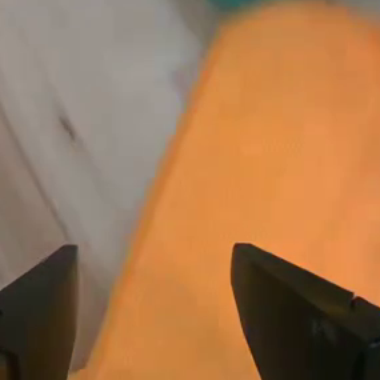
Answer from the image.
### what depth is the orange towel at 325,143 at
~20.3cm.

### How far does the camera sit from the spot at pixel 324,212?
~20.0cm.

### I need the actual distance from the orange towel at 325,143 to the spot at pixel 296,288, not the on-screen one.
~13.3cm.

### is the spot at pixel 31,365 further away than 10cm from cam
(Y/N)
N.

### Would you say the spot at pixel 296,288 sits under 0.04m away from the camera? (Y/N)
N.

